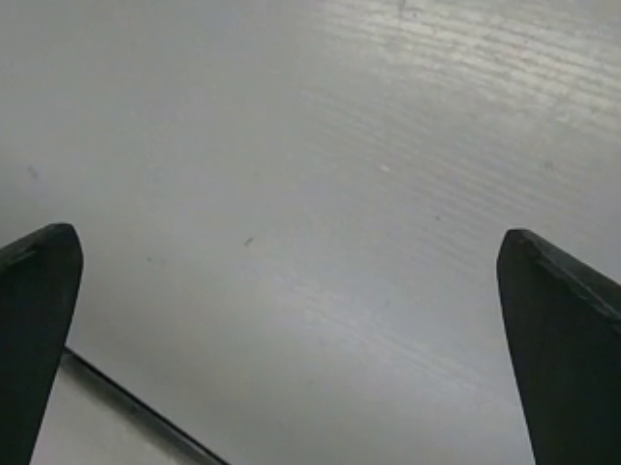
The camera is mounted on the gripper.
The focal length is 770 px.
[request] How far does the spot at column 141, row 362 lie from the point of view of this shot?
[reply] 42.5 centimetres
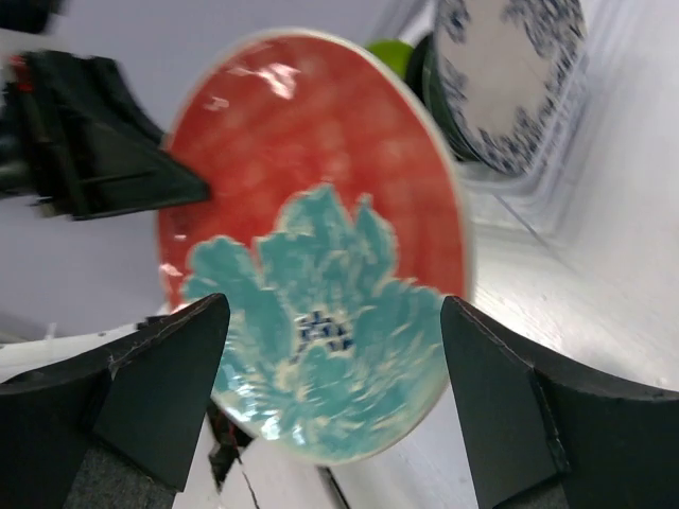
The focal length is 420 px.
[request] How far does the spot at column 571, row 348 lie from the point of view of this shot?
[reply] 35.3 centimetres
